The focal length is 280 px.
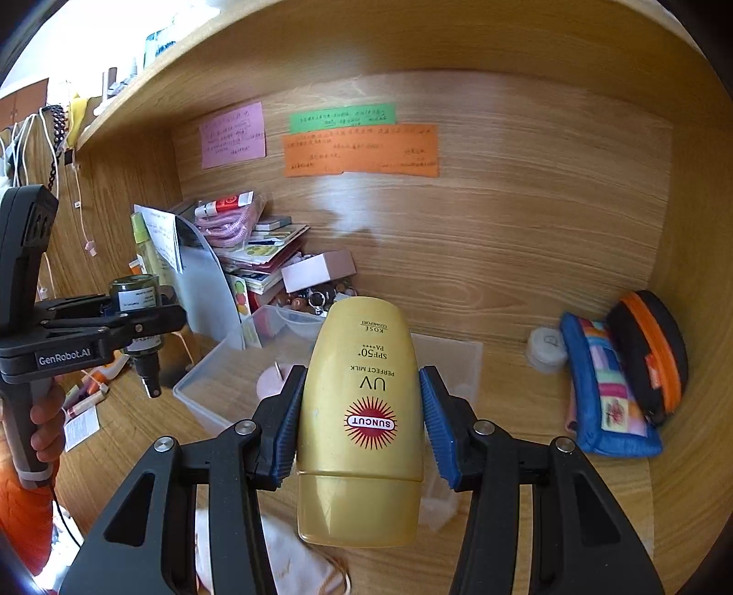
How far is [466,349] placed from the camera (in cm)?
24.7

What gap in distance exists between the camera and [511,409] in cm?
25.6

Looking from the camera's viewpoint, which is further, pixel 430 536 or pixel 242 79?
pixel 242 79

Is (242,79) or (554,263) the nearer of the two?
(242,79)

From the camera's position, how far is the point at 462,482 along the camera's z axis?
2.43 inches

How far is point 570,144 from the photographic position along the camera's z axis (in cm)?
20.3

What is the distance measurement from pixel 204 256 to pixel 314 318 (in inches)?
6.20

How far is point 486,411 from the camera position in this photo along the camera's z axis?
260mm

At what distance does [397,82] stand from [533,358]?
1.180 ft

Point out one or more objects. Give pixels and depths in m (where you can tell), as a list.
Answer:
- clear plastic bin (215,384)
- yellow sunscreen bottle (361,412): 0.088 m
- small green glass bottle (135,298)
- blue pouch (604,389)
- wooden counter (512,412): 0.253 m

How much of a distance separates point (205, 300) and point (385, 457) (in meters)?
0.357

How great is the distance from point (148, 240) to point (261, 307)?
20.6 centimetres

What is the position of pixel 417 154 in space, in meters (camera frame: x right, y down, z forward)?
(0.061, -0.167, 0.280)

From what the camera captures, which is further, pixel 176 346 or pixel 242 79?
pixel 176 346

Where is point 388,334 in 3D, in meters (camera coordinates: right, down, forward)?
(0.010, 0.012, 0.114)

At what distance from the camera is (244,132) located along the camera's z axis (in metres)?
0.328

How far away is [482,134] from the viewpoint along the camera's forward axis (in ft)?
0.793

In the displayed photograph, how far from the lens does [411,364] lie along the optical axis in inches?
4.35
